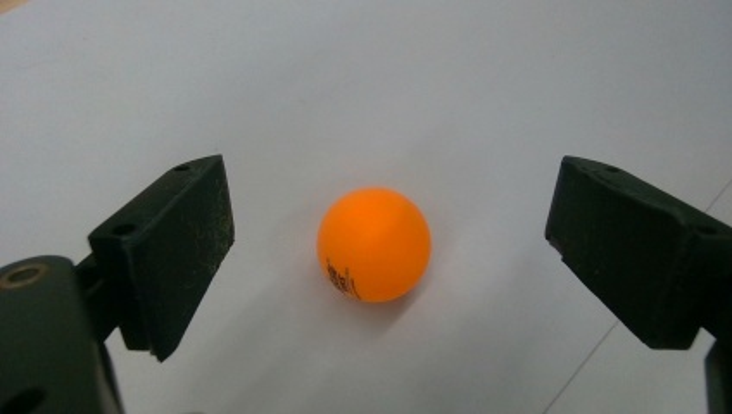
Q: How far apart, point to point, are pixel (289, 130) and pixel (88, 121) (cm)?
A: It comes to 9.1 centimetres.
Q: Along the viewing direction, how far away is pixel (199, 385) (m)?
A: About 0.130 metres from the camera.
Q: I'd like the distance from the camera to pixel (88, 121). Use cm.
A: I'd say 16.8 centimetres.
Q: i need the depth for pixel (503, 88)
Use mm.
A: 183 millimetres from the camera.
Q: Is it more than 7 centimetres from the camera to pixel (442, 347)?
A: yep
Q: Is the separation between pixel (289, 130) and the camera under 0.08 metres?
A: nope
